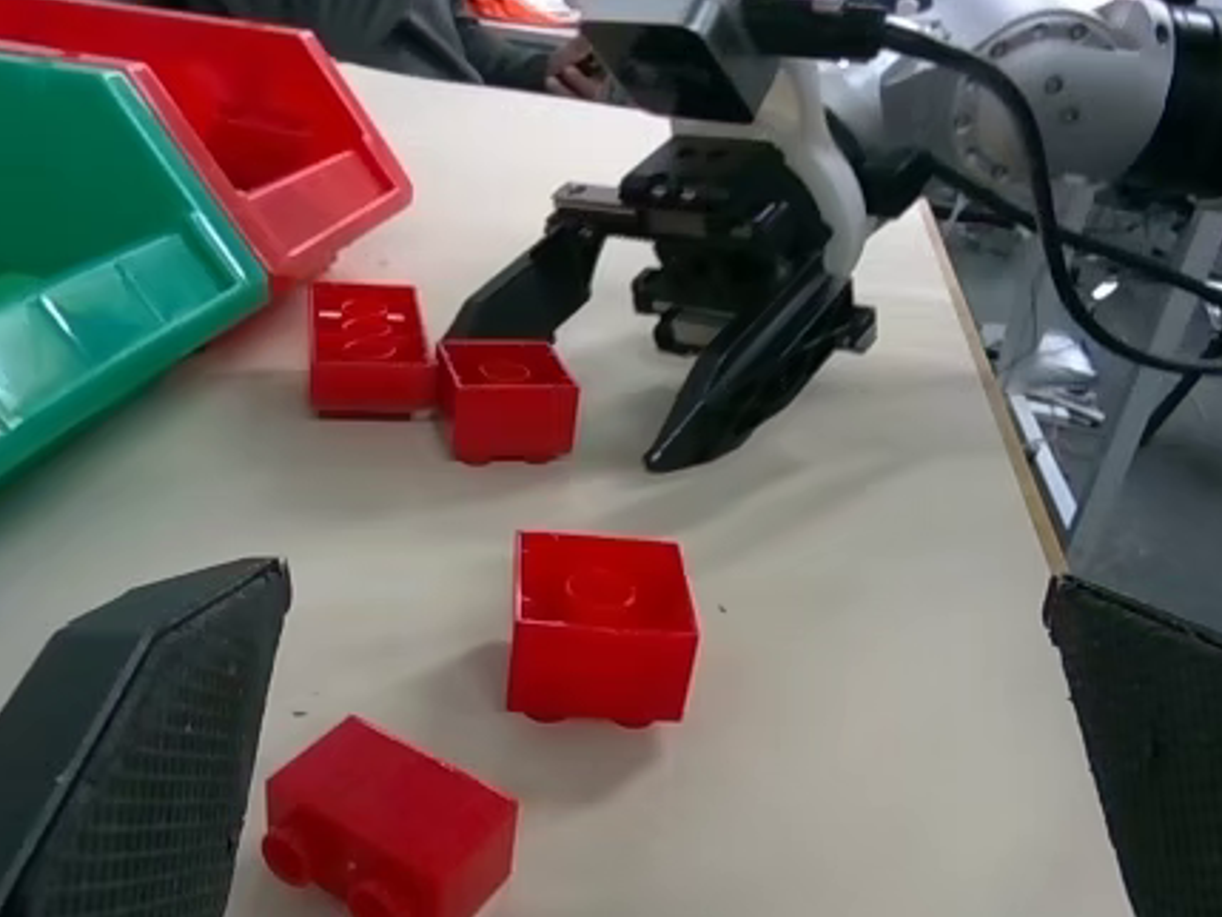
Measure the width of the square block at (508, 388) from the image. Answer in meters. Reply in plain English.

The true width of the square block at (508, 388) is 0.034 m.

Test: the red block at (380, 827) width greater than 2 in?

no

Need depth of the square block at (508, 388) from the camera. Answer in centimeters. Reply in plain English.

From where the picture was taken, the square block at (508, 388) is about 28.2 cm away.

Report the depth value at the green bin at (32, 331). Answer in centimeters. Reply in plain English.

The distance from the camera to the green bin at (32, 331) is 23.4 cm.

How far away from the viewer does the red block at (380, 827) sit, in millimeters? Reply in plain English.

The red block at (380, 827) is at a depth of 158 mm.

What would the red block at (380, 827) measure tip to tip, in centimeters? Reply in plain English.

The length of the red block at (380, 827) is about 3.6 cm.

